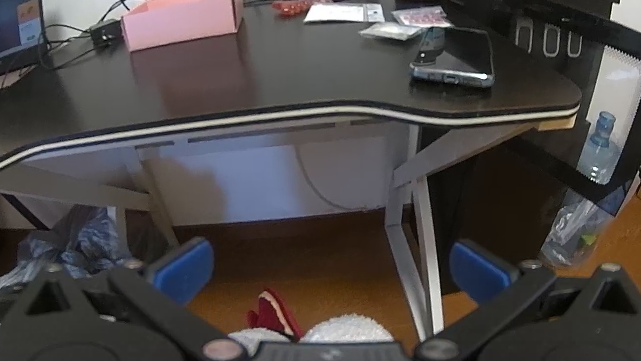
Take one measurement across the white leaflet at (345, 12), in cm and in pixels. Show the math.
Real span ≈ 11.7 cm
Endpoints: (307, 13), (383, 12)
Span in the image = √((383 − 307)² + (13 − 12)²) = 76 px
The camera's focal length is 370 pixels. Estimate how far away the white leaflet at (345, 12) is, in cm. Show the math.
Depth = focal length × real span / span in the image = 370 × 11.7 / 76 = 57.0 cm
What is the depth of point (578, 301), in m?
0.063
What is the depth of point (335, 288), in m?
1.003
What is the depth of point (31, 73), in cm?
49.7
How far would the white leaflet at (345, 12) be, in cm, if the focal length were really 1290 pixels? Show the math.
Depth = focal length × real span / span in the image = 1290 × 11.7 / 76 = 198.6 cm
